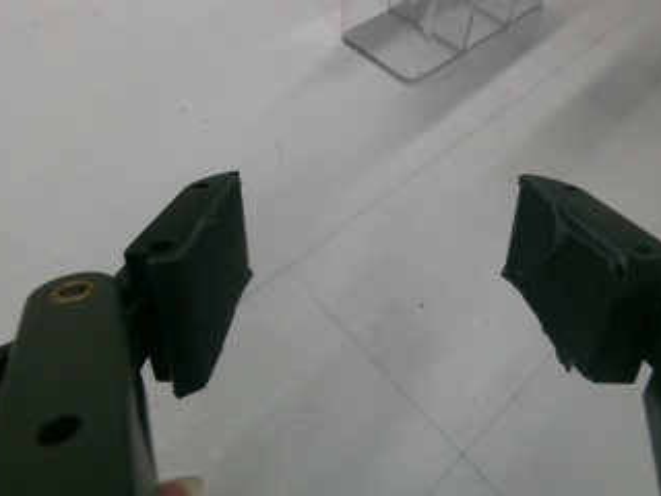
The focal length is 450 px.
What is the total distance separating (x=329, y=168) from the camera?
0.674ft

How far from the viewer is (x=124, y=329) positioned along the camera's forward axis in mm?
71

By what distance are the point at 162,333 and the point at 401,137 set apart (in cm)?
16.3

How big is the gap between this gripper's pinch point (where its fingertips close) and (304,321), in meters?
0.070

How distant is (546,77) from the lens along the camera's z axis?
9.43 inches

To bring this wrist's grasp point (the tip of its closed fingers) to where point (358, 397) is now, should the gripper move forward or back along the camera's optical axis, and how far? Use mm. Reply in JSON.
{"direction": "forward", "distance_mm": 45}

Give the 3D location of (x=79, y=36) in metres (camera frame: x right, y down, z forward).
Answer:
(-0.141, -0.119, 0.257)

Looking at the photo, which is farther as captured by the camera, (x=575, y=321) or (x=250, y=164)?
(x=250, y=164)

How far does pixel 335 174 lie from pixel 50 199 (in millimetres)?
124

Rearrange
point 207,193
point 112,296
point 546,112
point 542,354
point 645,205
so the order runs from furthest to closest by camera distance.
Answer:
1. point 546,112
2. point 645,205
3. point 542,354
4. point 207,193
5. point 112,296

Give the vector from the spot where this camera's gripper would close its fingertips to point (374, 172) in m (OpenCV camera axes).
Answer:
(0.011, -0.030, 0.097)

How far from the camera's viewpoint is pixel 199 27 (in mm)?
261

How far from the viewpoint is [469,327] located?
0.540 feet

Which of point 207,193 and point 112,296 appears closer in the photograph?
point 112,296

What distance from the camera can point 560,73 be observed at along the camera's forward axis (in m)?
0.242

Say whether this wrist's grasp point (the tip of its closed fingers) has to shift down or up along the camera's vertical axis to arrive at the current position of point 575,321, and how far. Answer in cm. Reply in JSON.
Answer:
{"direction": "down", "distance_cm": 1.9}

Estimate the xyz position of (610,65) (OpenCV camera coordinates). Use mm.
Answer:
(158, -103, 245)

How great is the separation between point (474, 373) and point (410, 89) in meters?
0.149

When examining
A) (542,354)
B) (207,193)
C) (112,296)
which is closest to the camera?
(112,296)

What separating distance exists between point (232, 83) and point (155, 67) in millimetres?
44

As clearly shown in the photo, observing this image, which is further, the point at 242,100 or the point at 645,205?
the point at 242,100

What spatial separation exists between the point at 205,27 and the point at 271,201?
0.134 m

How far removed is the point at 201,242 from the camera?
0.282 feet

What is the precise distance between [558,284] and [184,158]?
0.172 m

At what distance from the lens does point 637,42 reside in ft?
0.843

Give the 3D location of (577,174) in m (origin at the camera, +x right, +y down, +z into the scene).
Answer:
(0.115, -0.034, 0.204)

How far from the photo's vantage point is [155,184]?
0.201m
